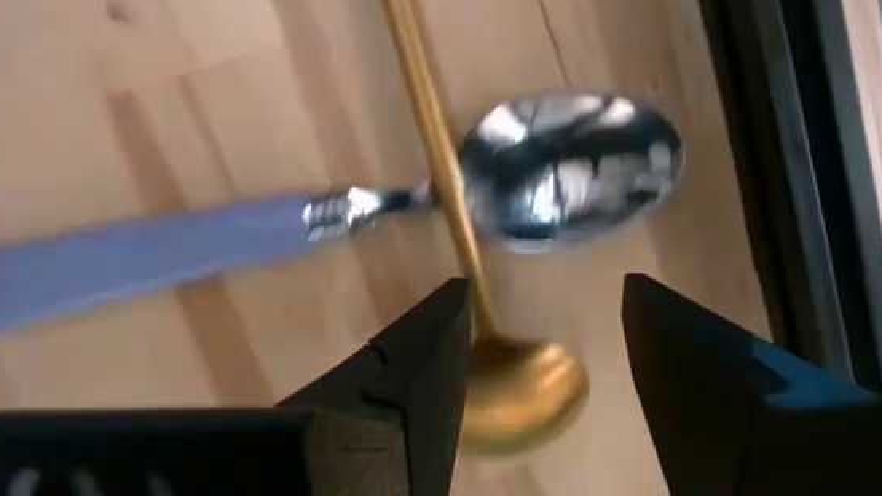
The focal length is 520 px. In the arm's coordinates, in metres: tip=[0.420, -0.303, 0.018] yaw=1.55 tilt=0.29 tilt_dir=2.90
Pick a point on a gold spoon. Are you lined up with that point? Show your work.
Gold spoon: at (527, 375)
Where the gripper would land: (534, 275)
Gap right in the image ≈ -0.003 m
Gap up in the image ≈ -0.023 m
Image right, in the arm's axes = (cos(yaw), sin(yaw)) = (cos(1.55), sin(1.55)) = (0.021, 1.000)
Image up, in the arm's axes = (-sin(yaw), cos(yaw)) = (-1.000, 0.021)
Move = gap right · image right + gap up · image up = -0.003 · (0.021, 1.000) + (-0.023) · (-1.000, 0.021) = (0.023, -0.003) m
Target = tip + move = (0.420, -0.303) + (0.023, -0.003) = (0.443, -0.306) m
Distance to move = √(0.023² + (-0.003)²) = 0.023 m
Lined up (within 0.02 m)? 0.023 ≥ 0.02, so no
